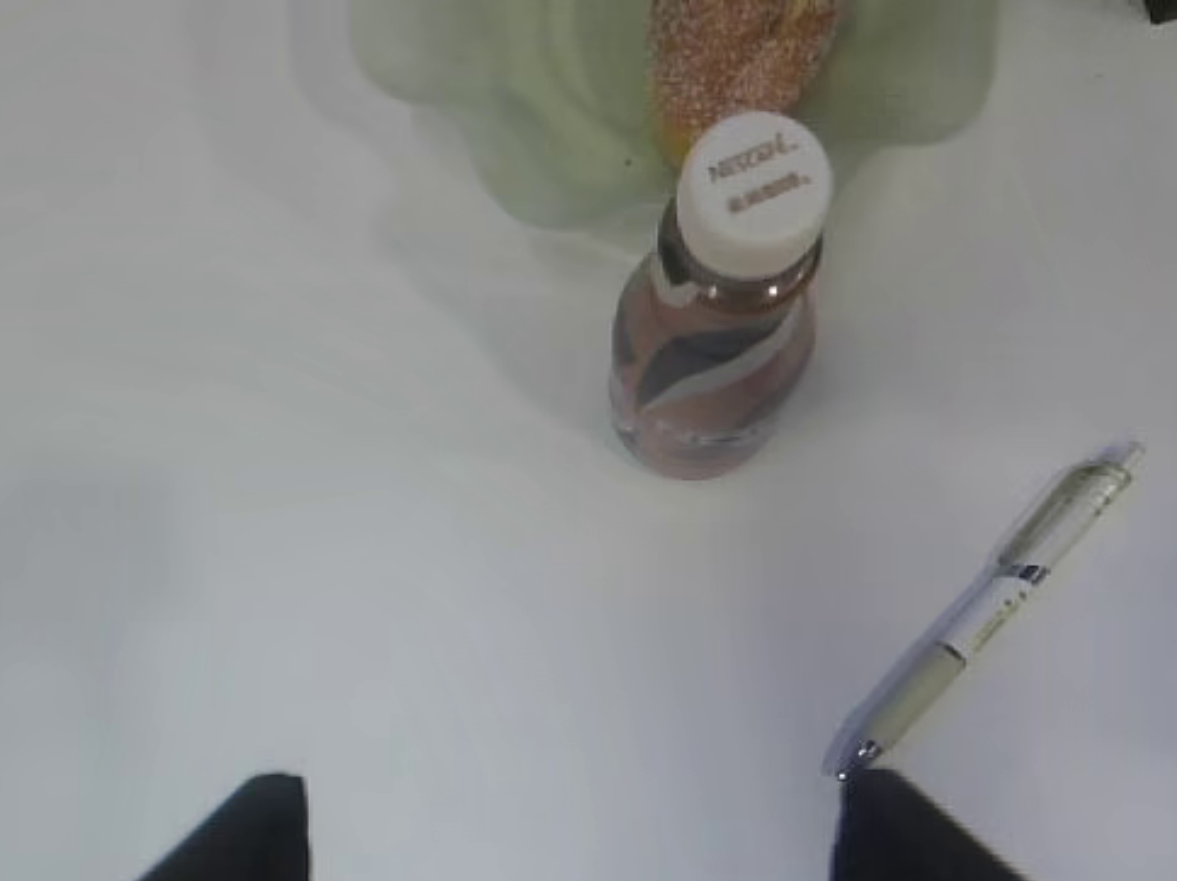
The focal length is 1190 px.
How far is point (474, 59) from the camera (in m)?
0.42
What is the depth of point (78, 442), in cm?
41.1
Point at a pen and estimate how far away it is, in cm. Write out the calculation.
Position in the image: (1071, 508)
Opposite edges: (838, 774), (1128, 442)
Size in the image = sqrt((1128 - 838)**2 + (774 - 442)**2) = 441 px
Physical size ~ 14.9 cm
Depth = focal length * physical size / size in the image = 1190 * 14.9 / 441 = 40.2 cm
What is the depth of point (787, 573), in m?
0.40
